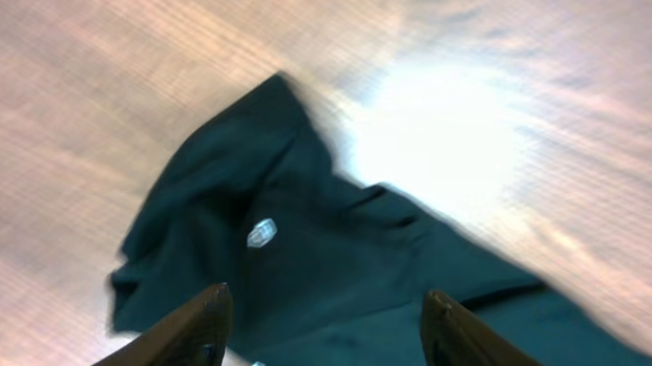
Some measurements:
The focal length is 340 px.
Q: What is the true 3D distance from pixel (153,113) to pixel (35,323) in meters? Leave out the unit.
A: 0.22
Q: How far from the camera would you say pixel (461,252) is in meters? Leave out the unit.
A: 0.31
Q: What's the depth to pixel (267,15) in meters? Leave out the unit.
A: 0.29
Q: How far is pixel (267,15) away from pixel (590,36) in meters? Leave out the unit.
A: 0.28
Q: Tell me the distance from the viewpoint to pixel (153,113). Report lengths in meters. Leave out the unit.
A: 0.29
Q: Give me the depth of pixel (645,219). Report lengths in meters. Leave out the unit.
A: 0.31
Q: how far is pixel (645,219) from pixel (461,252) in real life
Report lengths in meters. Leave out the unit.
A: 0.17
